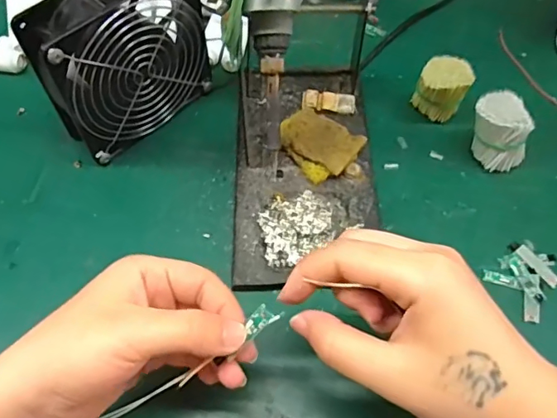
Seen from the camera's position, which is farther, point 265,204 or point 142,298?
point 265,204

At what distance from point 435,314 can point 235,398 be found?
143 millimetres

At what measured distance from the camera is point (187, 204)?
0.38 m

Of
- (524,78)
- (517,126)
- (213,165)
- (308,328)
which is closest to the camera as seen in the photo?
(308,328)

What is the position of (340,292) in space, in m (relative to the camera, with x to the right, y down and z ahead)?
(0.030, 0.041, 0.250)

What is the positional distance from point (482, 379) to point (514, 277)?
15.1cm

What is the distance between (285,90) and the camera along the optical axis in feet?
1.38

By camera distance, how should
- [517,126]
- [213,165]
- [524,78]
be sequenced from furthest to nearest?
[524,78] > [213,165] > [517,126]

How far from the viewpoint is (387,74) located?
1.454 feet

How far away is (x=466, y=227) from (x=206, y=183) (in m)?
0.19

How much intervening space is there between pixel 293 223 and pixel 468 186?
0.452 feet

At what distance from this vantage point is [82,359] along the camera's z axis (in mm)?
220

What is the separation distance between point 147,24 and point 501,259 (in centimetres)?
28.7

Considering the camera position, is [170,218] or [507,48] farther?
[507,48]

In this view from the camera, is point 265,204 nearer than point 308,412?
No

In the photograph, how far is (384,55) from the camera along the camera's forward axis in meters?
0.46

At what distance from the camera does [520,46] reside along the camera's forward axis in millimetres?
459

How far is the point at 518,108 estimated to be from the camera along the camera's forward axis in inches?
14.06

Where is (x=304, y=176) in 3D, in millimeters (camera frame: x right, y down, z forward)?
(18, -24, 372)

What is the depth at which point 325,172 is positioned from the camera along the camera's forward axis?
36.7 centimetres

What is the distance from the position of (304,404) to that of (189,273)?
0.11m

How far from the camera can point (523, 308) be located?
333 mm

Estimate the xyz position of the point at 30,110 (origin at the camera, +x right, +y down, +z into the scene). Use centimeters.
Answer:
(-21.3, -8.4, 42.3)
